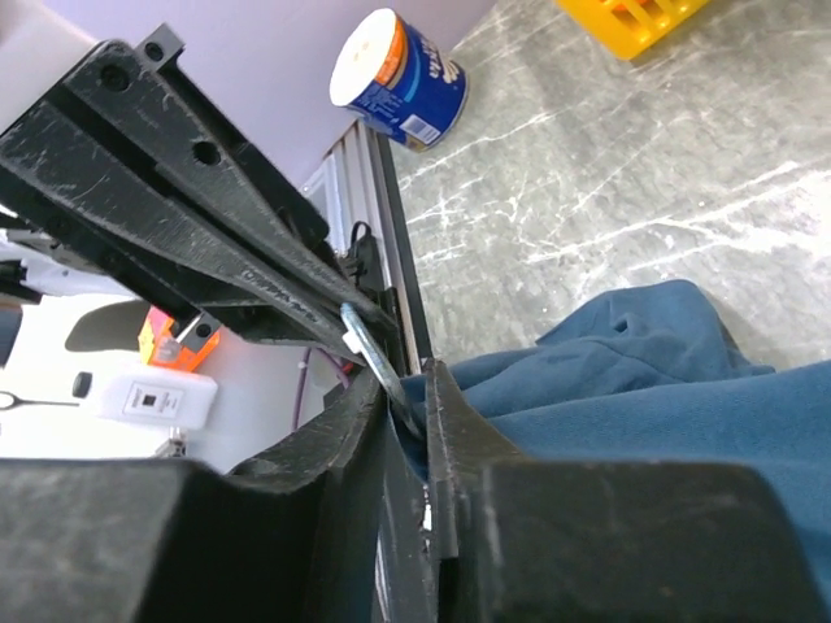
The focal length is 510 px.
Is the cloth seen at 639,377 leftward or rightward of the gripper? right
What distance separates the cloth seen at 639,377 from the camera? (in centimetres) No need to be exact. 30 cm
